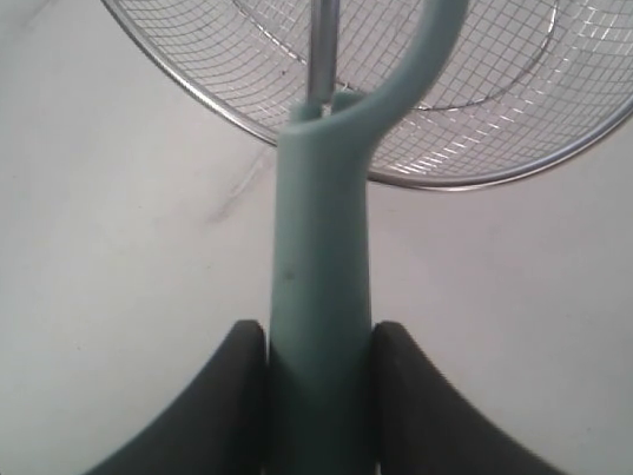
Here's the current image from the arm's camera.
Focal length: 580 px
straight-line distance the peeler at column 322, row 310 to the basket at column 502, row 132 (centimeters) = 20.6
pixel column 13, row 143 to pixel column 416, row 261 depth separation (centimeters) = 6.5
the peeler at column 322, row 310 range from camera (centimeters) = 10.4
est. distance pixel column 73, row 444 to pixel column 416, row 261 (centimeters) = 23.2
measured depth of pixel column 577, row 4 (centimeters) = 27.2
